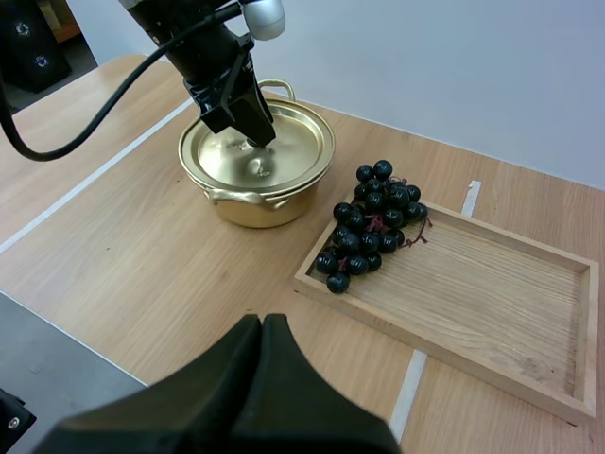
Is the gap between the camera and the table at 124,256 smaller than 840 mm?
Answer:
Yes
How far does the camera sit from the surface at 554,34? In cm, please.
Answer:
37.2 cm
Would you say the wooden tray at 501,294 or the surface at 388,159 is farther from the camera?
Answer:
The surface at 388,159
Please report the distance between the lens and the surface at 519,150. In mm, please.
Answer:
475 mm
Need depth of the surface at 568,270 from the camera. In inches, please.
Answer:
14.6 in
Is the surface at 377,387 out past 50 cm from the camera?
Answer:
No
